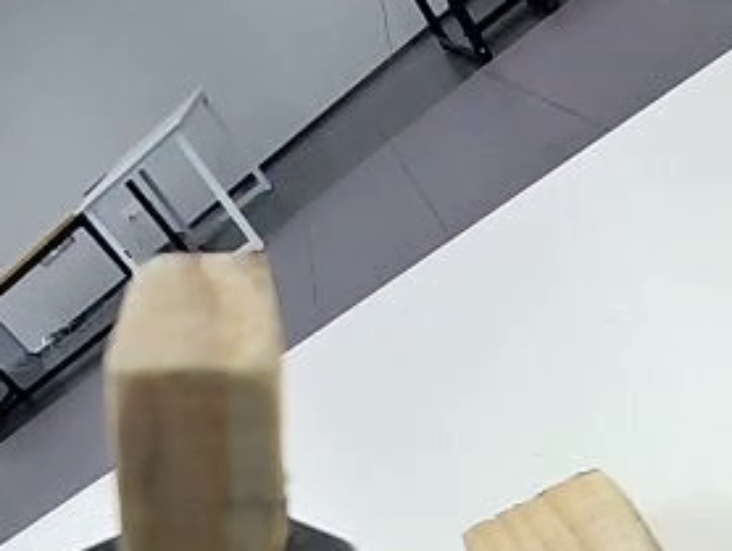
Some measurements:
Q: Judging by depth only, is the crossbar at (198, 444) nearer to the viewer than the surface at (493, 243)? True or false?
A: True
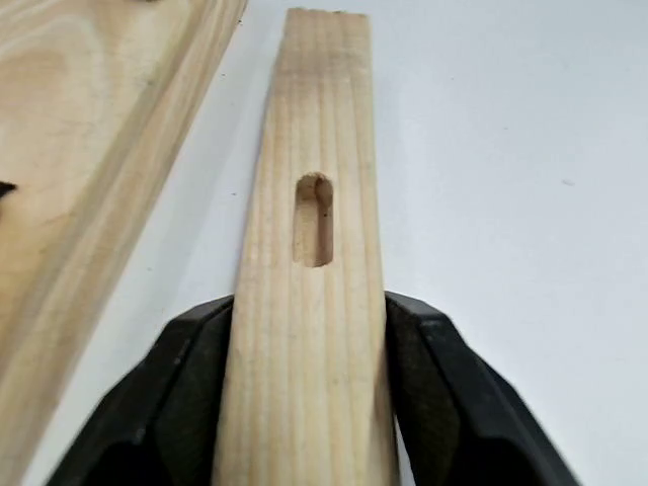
Q: Judging by depth only, is the surface at (321, 316) nearer to the viewer than the loose leg at (313, 214)? True or false?
A: True
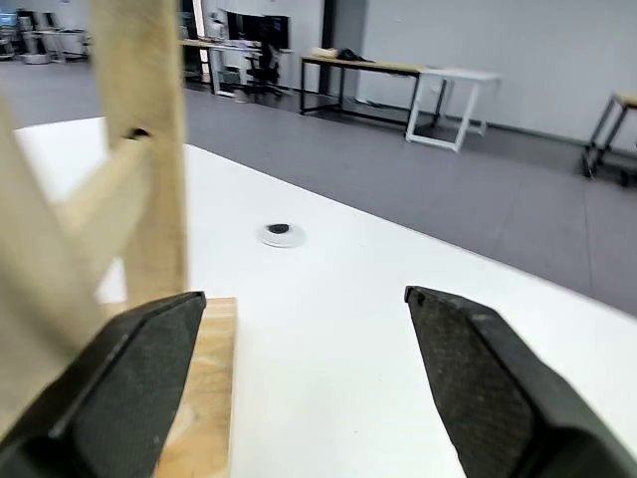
Q: Judging by depth only, is the small round dark grommet at (279, 229) nearer to the viewer than the surface at (364, 342)? True or false?
A: False
